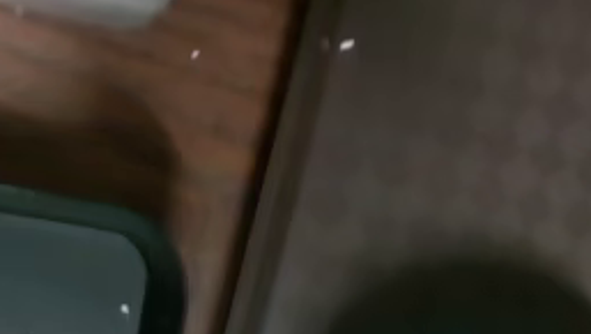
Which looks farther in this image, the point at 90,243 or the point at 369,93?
the point at 369,93

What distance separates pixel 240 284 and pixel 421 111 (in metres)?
0.09

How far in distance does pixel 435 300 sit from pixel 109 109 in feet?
0.42

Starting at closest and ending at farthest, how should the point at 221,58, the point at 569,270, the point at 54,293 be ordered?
the point at 54,293 → the point at 221,58 → the point at 569,270

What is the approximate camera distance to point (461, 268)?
0.876 ft

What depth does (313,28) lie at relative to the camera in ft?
0.85

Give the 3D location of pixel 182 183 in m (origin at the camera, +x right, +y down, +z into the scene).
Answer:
(-0.038, 0.006, 0.249)

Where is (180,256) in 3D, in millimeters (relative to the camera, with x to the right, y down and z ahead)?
(-39, 30, 247)

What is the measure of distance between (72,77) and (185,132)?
0.04 m

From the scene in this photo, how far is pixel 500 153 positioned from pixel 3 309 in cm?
17.7

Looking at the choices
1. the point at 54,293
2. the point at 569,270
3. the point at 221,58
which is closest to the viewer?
the point at 54,293

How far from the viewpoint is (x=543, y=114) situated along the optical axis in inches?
10.90

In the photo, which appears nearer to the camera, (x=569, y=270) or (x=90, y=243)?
(x=90, y=243)

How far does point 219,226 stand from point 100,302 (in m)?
0.05

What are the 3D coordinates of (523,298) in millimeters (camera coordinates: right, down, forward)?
(79, 47, 272)

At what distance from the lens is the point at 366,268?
259 millimetres

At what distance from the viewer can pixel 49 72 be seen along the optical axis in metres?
0.24

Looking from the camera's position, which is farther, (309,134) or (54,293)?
(309,134)

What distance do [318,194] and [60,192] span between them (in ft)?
0.28

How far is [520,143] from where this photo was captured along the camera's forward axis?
0.27 metres

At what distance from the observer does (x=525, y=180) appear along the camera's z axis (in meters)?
0.27

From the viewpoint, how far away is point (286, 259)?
0.25m

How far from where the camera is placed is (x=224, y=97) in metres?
0.25
